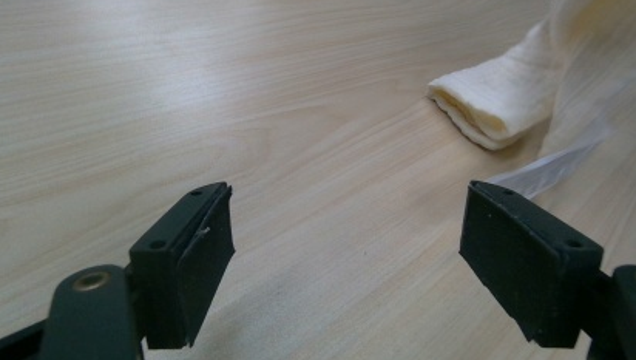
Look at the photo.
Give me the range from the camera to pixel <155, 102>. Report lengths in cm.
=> around 20.1cm
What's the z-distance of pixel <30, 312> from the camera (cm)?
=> around 12.2cm
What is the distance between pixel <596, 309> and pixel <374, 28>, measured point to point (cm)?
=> around 30.9cm
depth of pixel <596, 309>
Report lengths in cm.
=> around 6.4cm
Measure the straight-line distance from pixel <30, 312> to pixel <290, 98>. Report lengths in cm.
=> around 17.3cm
